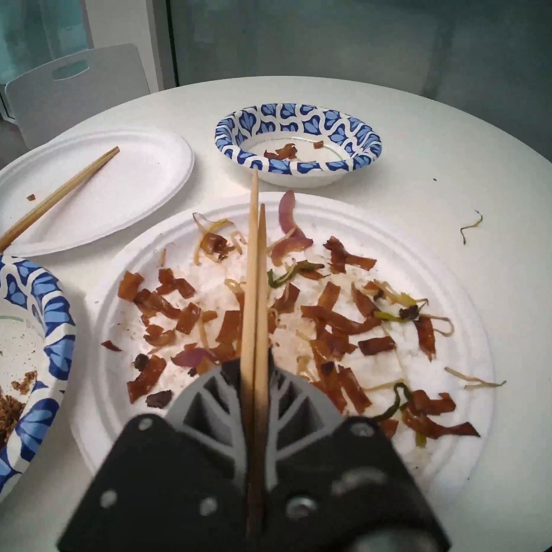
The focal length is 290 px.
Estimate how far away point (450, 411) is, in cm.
14.1
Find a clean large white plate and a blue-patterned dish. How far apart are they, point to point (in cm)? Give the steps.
Clean large white plate: at (151, 166), depth ≈ 33.5 cm
Blue-patterned dish: at (251, 131), depth ≈ 35.3 cm
Gap across the image ≈ 13.1 cm
Depth gap = 35.3 − 33.5 = 1.8 cm
Distance = √(gap across the image² + depth gap²) = √(13.1² + 1.8²) = 13.2 cm
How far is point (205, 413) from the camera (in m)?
0.090
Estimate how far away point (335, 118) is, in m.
0.346
